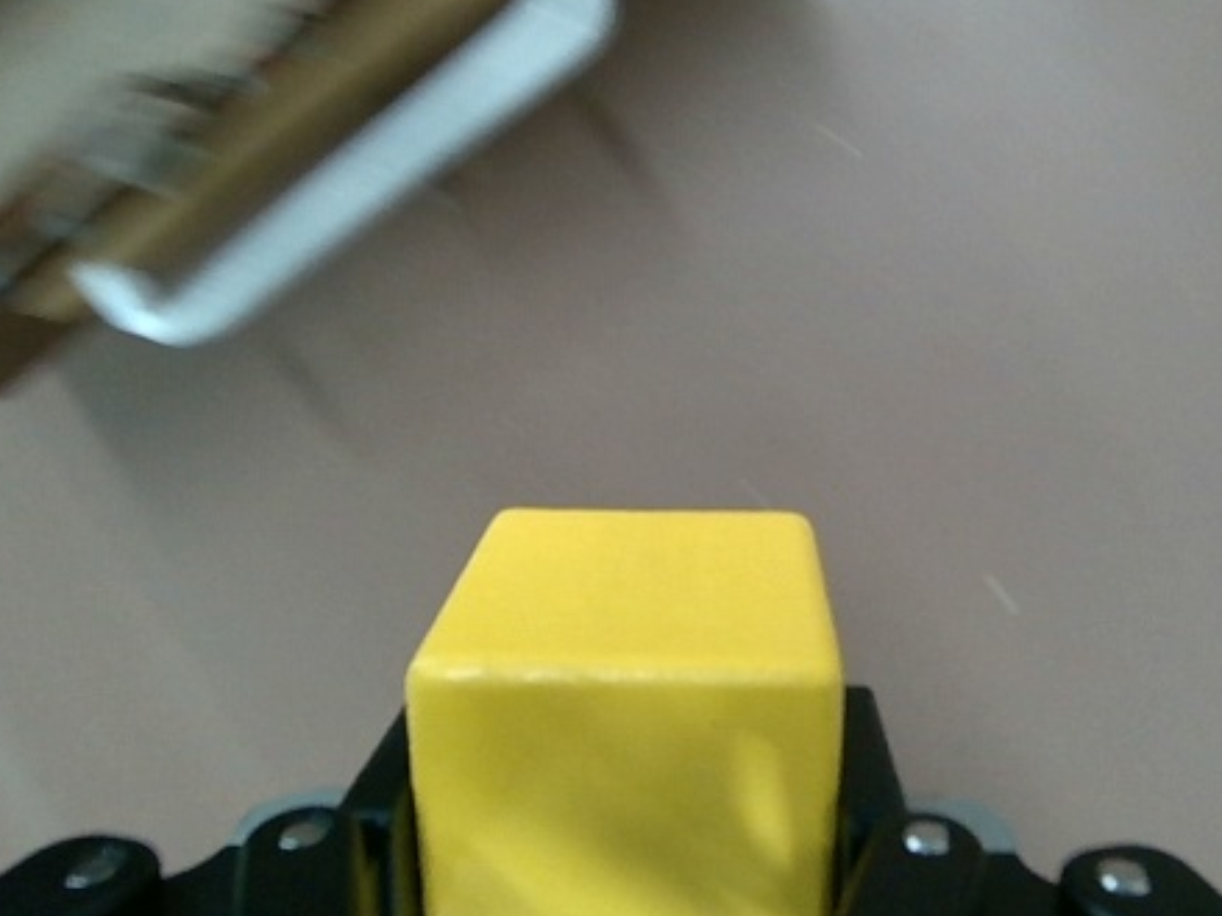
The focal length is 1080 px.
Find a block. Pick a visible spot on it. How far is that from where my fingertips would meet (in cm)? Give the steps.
Where the fingertips would meet: pixel (651, 744), depth: about 16.4 cm
Block: pixel (624, 683), depth: about 12.1 cm
Forward = object depth - fingertip depth = 12.1 - 16.4 = -4.3 cm
Right of the fingertips: about 0.0 cm
Down from the fingertips: about -2.3 cm
Distance = sqrt(forward^2 + right^2 + down^2) = sqrt((-4.3)^2 + 0.0^2 + (-2.3)^2) = 4.9 cm
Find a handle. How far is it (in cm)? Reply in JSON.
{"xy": [558, 20], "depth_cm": 32.0}
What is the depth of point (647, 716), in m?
0.121
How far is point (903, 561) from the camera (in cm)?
41.8
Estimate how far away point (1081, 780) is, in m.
0.412
